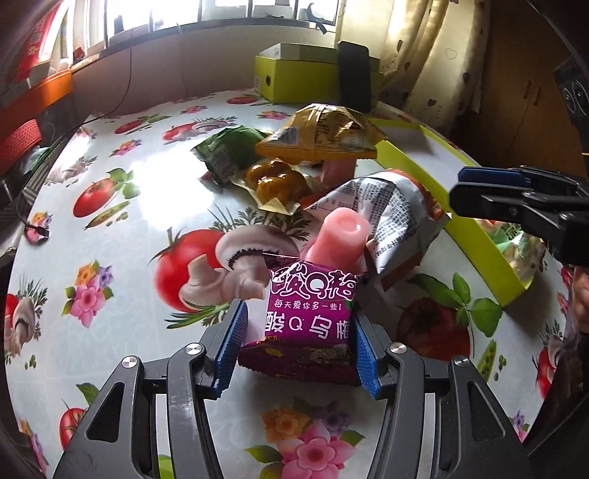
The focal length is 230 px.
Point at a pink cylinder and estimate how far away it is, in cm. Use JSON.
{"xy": [338, 247], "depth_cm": 11.8}
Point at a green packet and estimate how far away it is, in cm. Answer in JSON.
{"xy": [228, 152], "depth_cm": 19.4}
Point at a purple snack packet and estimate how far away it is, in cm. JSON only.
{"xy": [303, 345], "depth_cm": 9.0}
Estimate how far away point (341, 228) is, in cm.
12.0
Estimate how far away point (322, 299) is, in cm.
9.9
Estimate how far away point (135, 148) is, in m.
0.249
